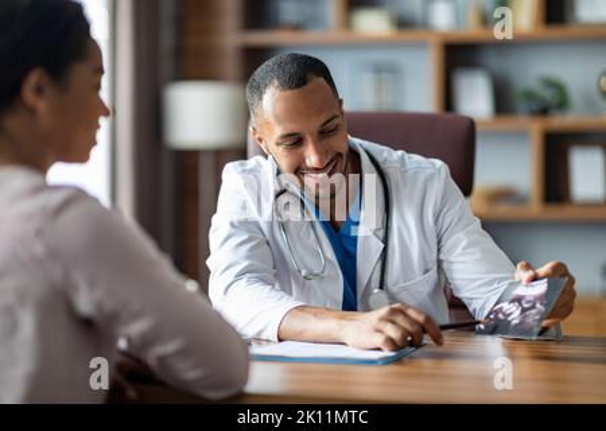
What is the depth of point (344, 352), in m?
2.234
